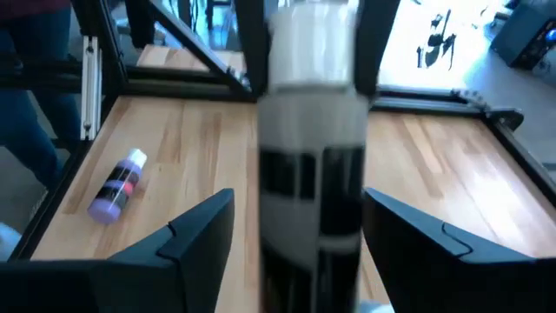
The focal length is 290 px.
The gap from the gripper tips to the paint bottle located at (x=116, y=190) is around 0.306 m.
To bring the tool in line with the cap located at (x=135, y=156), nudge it left.
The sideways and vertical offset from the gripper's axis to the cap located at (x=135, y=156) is 0.200 m left and 0.082 m down.
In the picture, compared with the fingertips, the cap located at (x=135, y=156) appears higher.
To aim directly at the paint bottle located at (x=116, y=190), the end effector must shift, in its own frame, down.
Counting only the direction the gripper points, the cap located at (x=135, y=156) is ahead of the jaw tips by 0.258 m.
